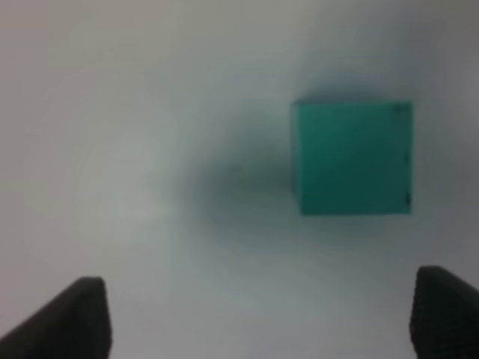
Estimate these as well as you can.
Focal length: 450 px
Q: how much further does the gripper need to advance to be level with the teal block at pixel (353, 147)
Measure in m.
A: around 0.051 meters
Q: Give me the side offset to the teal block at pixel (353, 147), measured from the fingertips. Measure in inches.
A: right 1.5 inches
